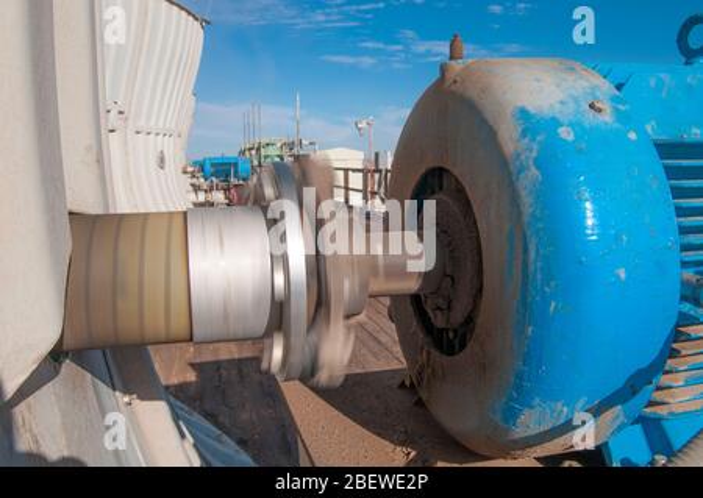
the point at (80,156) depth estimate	816 mm.
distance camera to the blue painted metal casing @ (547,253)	851 mm.
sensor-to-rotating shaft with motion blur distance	759 mm.
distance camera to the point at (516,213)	881 mm.
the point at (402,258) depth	994 mm.
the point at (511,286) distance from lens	888 mm.
